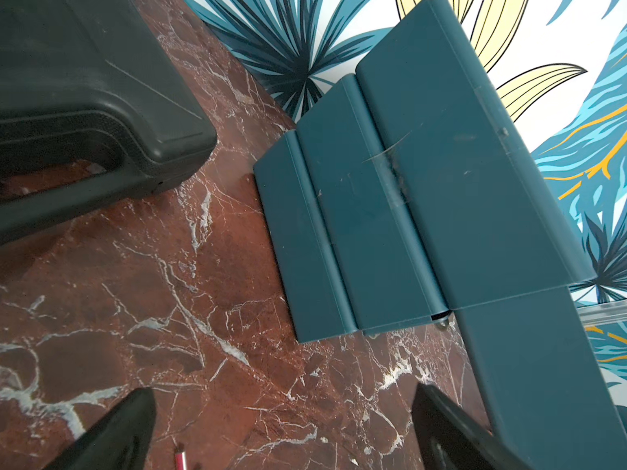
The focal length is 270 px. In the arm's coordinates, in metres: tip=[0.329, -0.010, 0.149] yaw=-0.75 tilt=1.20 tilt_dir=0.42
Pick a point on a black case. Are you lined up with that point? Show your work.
Black case: pixel (21, 85)
Where the gripper would land, going straight down: (137, 412)
Offset right in the picture ~ -0.116 m
Offset up in the picture ~ 0.129 m
Picture right, in the arm's axes = (cos(yaw), sin(yaw)) = (cos(-0.75), sin(-0.75)) = (0.732, -0.682)
Picture up, in the arm's axes = (-sin(yaw), cos(yaw)) = (0.682, 0.732)
Move = offset right * picture right + offset up * picture up = -0.116 * (0.732, -0.682) + 0.129 * (0.682, 0.732) = (0.003, 0.174) m
Target = tip + move = (0.329, -0.010) + (0.003, 0.174) = (0.332, 0.164) m
Distance to move = sqrt(0.003**2 + 0.174**2) = 0.174 m
Lined up (within 0.02 m)? 0.174 >= 0.02, so no
